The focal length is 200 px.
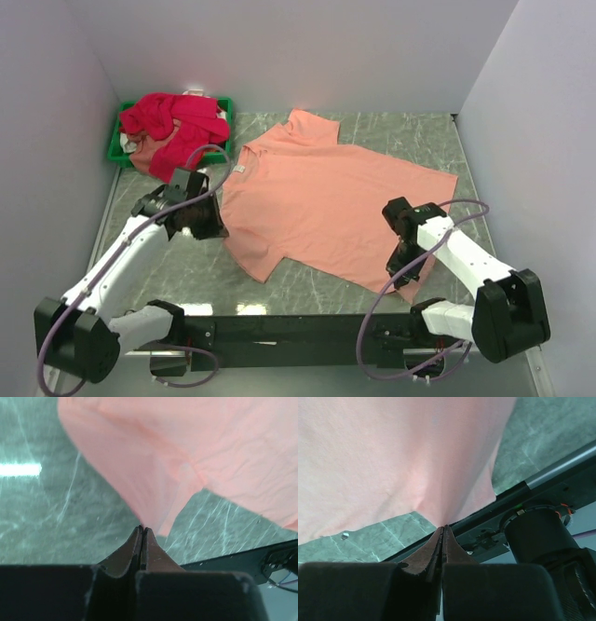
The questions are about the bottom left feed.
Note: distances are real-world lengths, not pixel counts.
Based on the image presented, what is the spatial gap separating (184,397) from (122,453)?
101 millimetres

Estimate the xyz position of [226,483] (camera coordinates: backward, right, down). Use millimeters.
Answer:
(-324, 128, -41)

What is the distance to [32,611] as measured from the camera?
2.9 centimetres

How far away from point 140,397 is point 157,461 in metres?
0.076

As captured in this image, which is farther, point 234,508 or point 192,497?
point 234,508

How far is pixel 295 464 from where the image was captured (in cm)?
36.6

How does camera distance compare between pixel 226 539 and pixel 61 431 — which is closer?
pixel 61 431

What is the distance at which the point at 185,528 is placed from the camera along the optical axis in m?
0.334

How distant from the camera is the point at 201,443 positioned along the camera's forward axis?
0.887 feet

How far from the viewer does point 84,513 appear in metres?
0.256

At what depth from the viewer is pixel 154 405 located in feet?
0.740

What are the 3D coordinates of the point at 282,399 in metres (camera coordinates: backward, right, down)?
(-0.286, 0.198, -0.162)

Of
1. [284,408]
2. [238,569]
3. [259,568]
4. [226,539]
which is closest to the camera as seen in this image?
[284,408]

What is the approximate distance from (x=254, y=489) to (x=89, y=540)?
29.8 cm

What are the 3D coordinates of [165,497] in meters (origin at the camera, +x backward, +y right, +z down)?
(-0.284, 0.023, -0.016)

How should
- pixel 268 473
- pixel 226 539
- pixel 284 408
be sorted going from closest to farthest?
pixel 284 408
pixel 268 473
pixel 226 539

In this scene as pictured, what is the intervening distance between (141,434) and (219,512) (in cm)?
19.8

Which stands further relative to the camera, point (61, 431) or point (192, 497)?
point (192, 497)

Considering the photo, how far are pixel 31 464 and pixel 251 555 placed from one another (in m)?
0.459

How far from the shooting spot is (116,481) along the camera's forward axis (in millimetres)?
252

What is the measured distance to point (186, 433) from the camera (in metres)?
0.256

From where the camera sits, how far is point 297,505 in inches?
16.92

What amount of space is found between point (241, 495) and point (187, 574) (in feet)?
1.171
